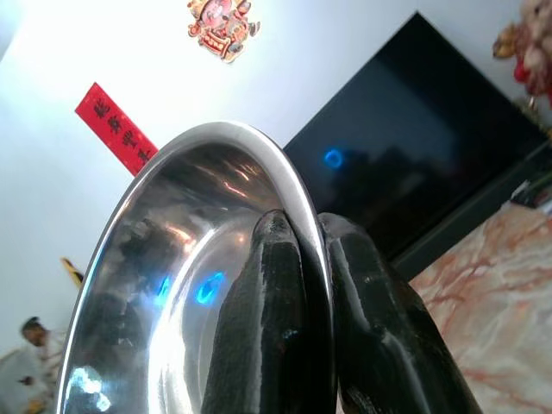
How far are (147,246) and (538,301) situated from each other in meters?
0.501

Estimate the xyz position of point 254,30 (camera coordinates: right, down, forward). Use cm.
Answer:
(-8.4, -69.7, 139.9)

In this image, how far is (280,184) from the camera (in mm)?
89

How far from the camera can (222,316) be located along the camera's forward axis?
65 mm

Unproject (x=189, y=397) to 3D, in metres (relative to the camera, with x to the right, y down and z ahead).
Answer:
(-0.041, 0.093, 0.166)

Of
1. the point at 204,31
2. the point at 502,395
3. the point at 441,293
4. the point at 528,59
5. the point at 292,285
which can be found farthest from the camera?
the point at 204,31

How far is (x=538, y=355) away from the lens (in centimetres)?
38.0

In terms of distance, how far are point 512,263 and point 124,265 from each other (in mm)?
618

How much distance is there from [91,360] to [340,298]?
6.65 inches

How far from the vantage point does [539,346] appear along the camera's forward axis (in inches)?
15.38

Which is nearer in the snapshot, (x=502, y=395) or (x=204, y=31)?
(x=502, y=395)

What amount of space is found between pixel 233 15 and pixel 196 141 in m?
1.475

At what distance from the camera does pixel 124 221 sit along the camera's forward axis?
7.09 inches

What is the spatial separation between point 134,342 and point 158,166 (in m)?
0.098

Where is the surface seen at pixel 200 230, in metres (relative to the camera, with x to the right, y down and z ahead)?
(-0.039, 0.014, 0.180)

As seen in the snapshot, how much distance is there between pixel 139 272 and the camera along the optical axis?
0.625ft

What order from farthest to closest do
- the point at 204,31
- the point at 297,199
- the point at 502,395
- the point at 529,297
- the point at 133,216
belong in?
1. the point at 204,31
2. the point at 529,297
3. the point at 502,395
4. the point at 133,216
5. the point at 297,199

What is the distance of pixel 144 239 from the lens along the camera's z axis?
7.32 inches

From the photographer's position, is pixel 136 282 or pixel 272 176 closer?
pixel 272 176

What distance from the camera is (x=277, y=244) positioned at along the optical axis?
0.233 ft

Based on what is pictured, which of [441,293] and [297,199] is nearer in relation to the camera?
[297,199]

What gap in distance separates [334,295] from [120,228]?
0.147 meters

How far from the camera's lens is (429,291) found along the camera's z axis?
28.79 inches
